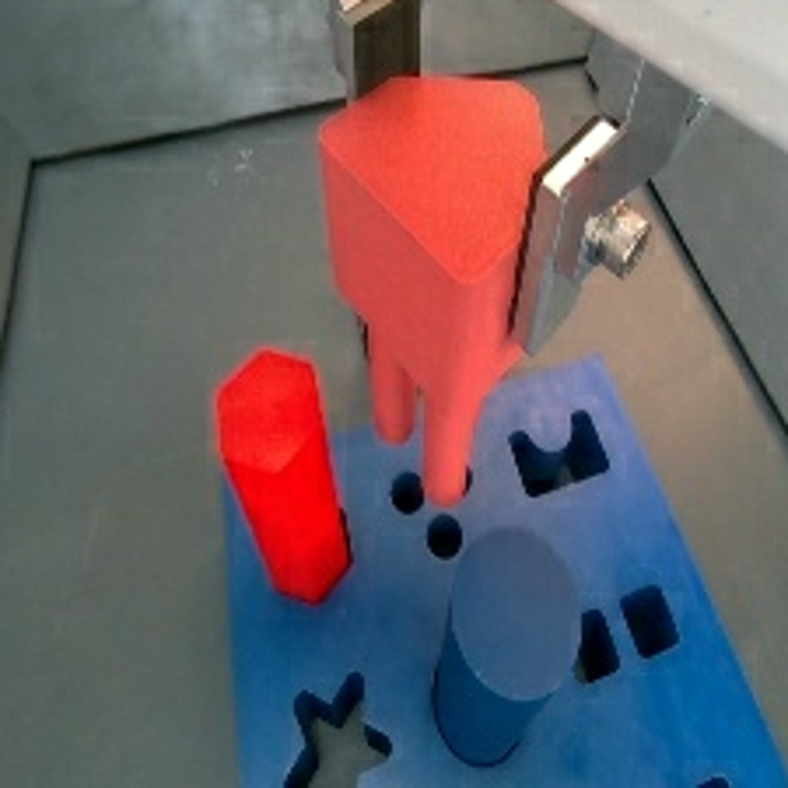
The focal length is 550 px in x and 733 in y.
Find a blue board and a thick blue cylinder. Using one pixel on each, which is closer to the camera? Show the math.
Blue board: pixel (656, 691), depth: about 25.0 cm
Thick blue cylinder: pixel (509, 642), depth: about 16.3 cm
Comparison: 16.3 < 25.0
Closer to the camera: thick blue cylinder
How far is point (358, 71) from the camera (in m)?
0.142
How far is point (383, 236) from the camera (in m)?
0.131
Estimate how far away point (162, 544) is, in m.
0.327
